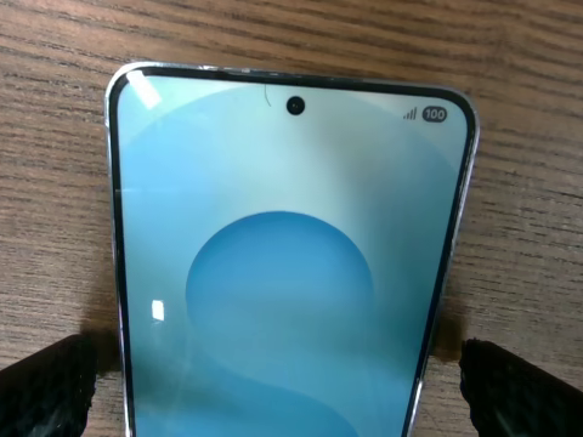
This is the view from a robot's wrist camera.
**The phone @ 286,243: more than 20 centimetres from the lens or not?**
no

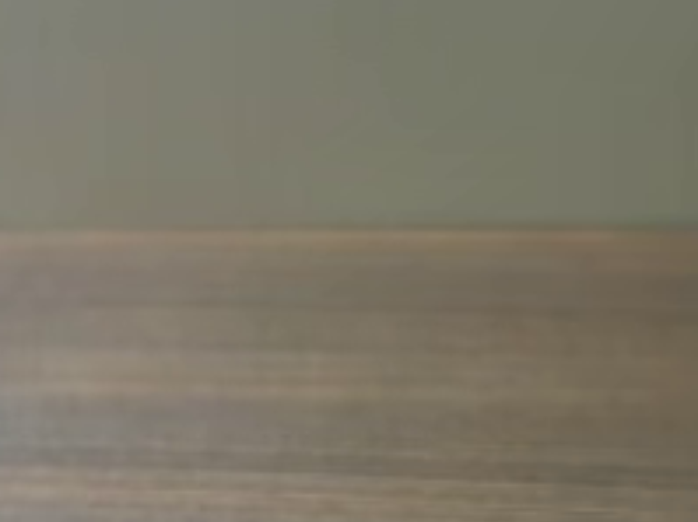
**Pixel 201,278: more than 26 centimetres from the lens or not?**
yes

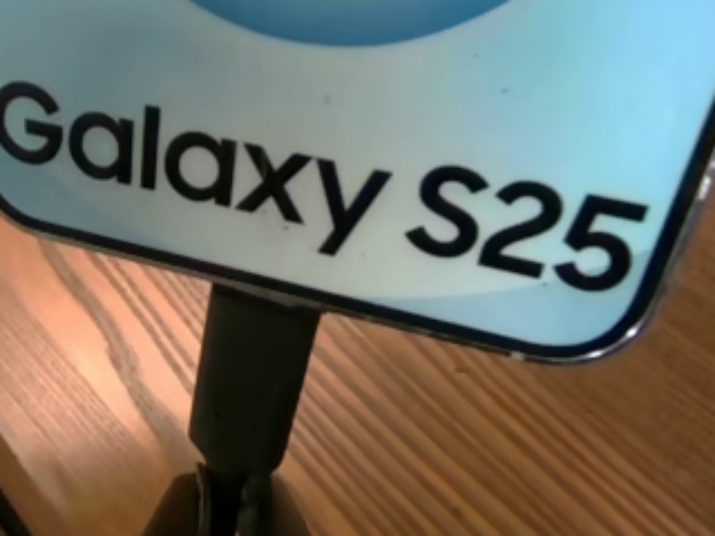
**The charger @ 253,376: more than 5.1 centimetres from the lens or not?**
yes

